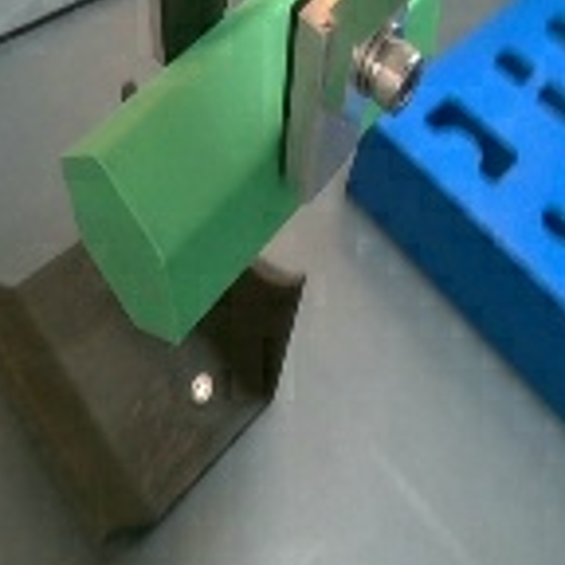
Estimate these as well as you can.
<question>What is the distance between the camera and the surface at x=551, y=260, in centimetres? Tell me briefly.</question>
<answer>From the viewpoint of this photo, the surface at x=551, y=260 is 33.0 centimetres away.</answer>
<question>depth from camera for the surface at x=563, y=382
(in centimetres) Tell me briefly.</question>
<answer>In this image, the depth of the surface at x=563, y=382 is roughly 33.5 centimetres.</answer>
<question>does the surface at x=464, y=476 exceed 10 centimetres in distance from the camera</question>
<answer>Yes.</answer>
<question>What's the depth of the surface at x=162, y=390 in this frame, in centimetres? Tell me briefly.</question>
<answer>From the viewpoint of this photo, the surface at x=162, y=390 is 29.8 centimetres away.</answer>
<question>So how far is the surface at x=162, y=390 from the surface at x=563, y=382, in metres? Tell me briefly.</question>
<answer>The real-world distance between the surface at x=162, y=390 and the surface at x=563, y=382 is approximately 0.206 metres.</answer>
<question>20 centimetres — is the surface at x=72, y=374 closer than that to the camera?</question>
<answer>No.</answer>
